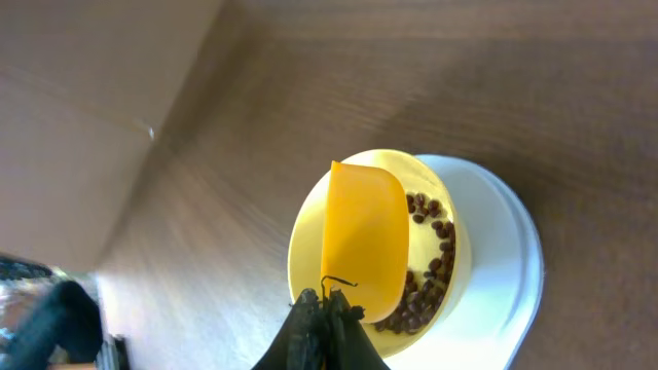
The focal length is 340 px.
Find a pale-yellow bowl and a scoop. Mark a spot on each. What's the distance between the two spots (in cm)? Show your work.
Pale-yellow bowl: at (422, 246), depth ≈ 21.1 cm
Scoop: at (366, 217), depth ≈ 12.8 cm
Difference across the image ≈ 5.2 cm
Depth difference = 21.1 - 12.8 = 8.3 cm
Distance = √(difference across the image² + depth difference²) = √(5.2² + 8.3²) = 9.8 cm
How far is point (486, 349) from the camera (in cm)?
18.2
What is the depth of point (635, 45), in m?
0.206
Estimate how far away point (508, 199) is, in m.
0.197
